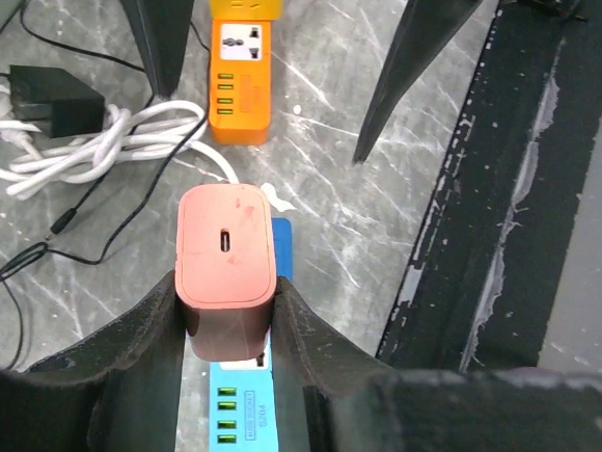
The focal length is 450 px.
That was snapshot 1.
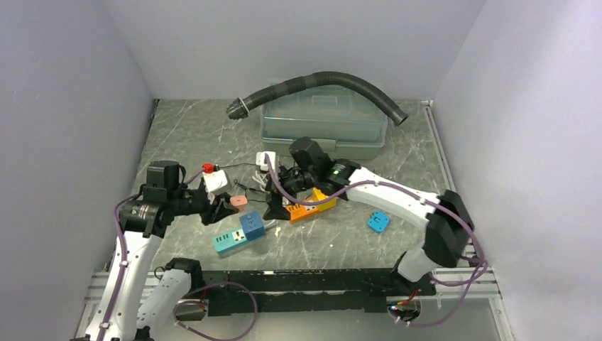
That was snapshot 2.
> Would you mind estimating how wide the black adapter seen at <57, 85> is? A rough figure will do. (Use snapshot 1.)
About 3 in.
